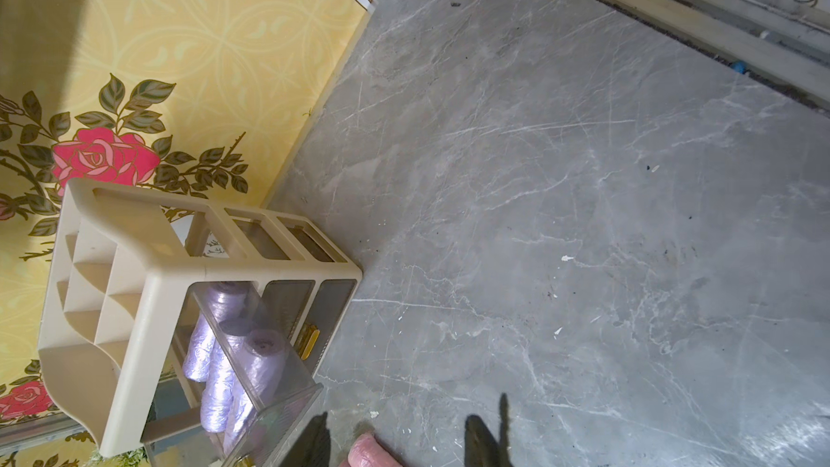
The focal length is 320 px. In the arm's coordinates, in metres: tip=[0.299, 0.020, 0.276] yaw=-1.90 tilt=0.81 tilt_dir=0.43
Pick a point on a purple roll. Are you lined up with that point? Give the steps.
Purple roll: at (227, 294)
Where the gripper would land, going straight down: (553, 330)
Gap right in the picture ≈ -0.249 m
Gap up in the picture ≈ 0.031 m
Picture right, in the arm's axes = (cos(yaw), sin(yaw)) = (cos(-1.90), sin(-1.90)) = (-0.323, -0.946)
Picture up, in the arm's axes = (-sin(yaw), cos(yaw)) = (0.946, -0.323)
Move = gap right × picture right + gap up × picture up = -0.249 × (-0.323, -0.946) + 0.031 × (0.946, -0.323) = (0.110, 0.226) m
Goal = tip + move = (0.299, 0.020) + (0.110, 0.226) = (0.409, 0.246) m
Distance to move = √(0.110² + 0.226²) = 0.251 m
Lined up (within 0.02 m)? 0.251 ≥ 0.02, so no
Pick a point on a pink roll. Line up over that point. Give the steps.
Pink roll: at (371, 461)
Where the gripper would land, going straight down: (553, 330)
Gap right in the picture ≈ -0.209 m
Gap up in the picture ≈ -0.168 m
Picture right, in the arm's axes = (cos(yaw), sin(yaw)) = (cos(-1.90), sin(-1.90)) = (-0.323, -0.946)
Picture up, in the arm's axes = (-sin(yaw), cos(yaw)) = (0.946, -0.323)
Move = gap right × picture right + gap up × picture up = -0.209 × (-0.323, -0.946) + (-0.168) × (0.946, -0.323) = (-0.091, 0.252) m
Goal = tip + move = (0.299, 0.020) + (-0.091, 0.252) = (0.208, 0.272) m
Distance to move = √((-0.091)² + 0.252²) = 0.268 m
Already lined up (within 0.02 m)? 0.268 ≥ 0.02, so no
